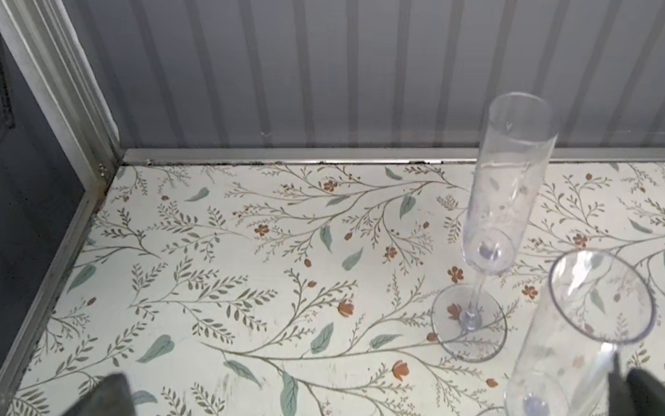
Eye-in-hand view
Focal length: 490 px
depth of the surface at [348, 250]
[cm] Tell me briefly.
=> That's 53.5 centimeters.
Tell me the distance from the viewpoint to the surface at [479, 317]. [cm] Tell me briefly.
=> Somewhere near 48.0 centimeters.
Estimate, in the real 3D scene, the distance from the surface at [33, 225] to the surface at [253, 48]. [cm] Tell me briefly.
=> Roughly 29.3 centimeters in a straight line.
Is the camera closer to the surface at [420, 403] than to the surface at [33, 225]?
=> yes
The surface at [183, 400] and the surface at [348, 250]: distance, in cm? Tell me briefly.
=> Roughly 19.5 centimeters in a straight line.
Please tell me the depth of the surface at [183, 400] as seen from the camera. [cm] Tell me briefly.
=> About 45.9 centimeters from the camera.
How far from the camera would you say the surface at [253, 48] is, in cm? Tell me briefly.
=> 54.1 centimeters, roughly.
